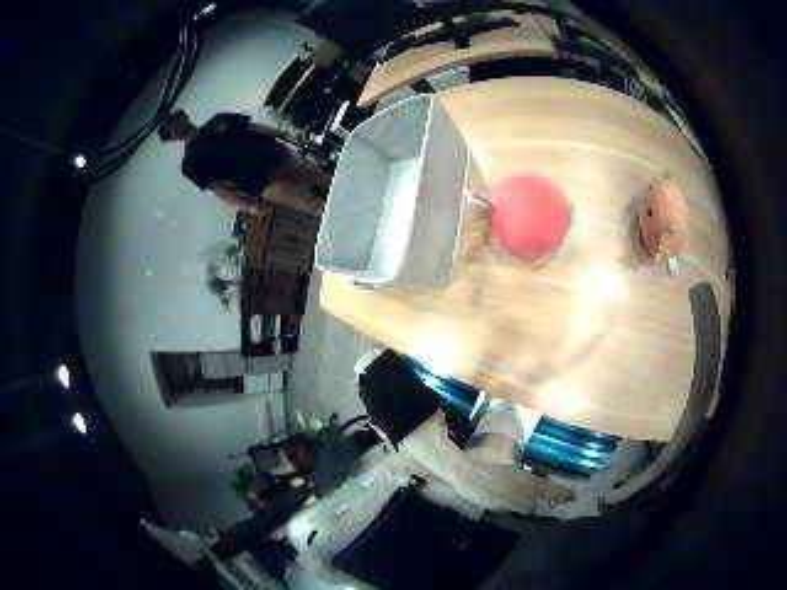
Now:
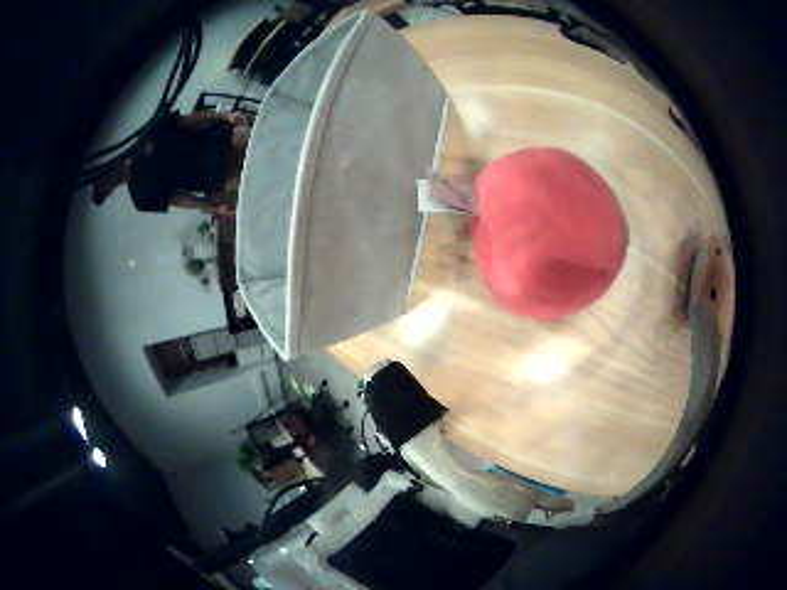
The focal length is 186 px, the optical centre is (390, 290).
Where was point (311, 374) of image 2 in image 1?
[319, 409]
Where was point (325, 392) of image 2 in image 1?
[335, 425]
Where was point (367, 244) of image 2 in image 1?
[436, 223]
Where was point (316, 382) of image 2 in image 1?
[324, 416]
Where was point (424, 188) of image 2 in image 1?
[468, 191]
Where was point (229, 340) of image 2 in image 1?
[240, 364]
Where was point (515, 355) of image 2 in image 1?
[529, 296]
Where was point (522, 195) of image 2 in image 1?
[511, 191]
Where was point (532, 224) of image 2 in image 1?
[516, 201]
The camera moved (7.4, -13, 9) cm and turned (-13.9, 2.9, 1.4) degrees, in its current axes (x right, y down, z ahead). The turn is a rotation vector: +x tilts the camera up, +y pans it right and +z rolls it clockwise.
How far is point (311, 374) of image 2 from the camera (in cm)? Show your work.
Match in image 1: (319, 409)
Lens distortion: too large to triangulate
Depth by eye ~ 227.8 cm
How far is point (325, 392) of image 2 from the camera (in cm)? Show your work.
Match in image 1: (335, 425)
Lens distortion: too large to triangulate
Depth by eye ~ 211.2 cm
